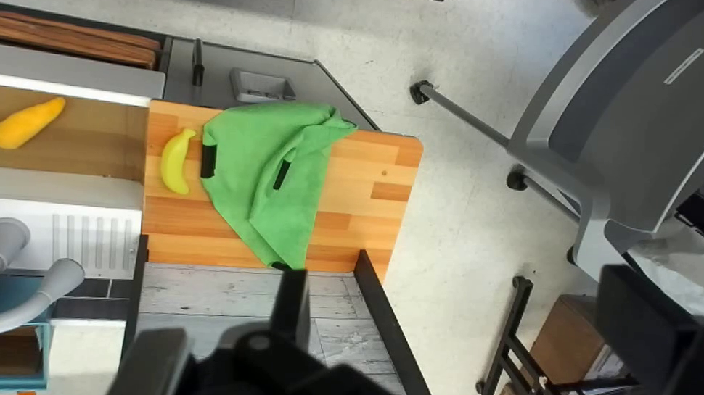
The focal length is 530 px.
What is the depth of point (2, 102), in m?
0.720
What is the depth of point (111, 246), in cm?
76.7
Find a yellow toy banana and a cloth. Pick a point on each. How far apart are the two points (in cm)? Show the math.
Yellow toy banana: at (177, 146), depth ≈ 70.1 cm
Cloth: at (270, 139), depth ≈ 73.6 cm
Difference across the image ≈ 11.7 cm
Depth difference = 73.6 - 70.1 = 3.5 cm
Distance = sqrt(difference across the image^2 + depth difference^2) = sqrt(11.7^2 + 3.5^2) = 12.2 cm
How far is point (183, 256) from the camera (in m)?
0.789
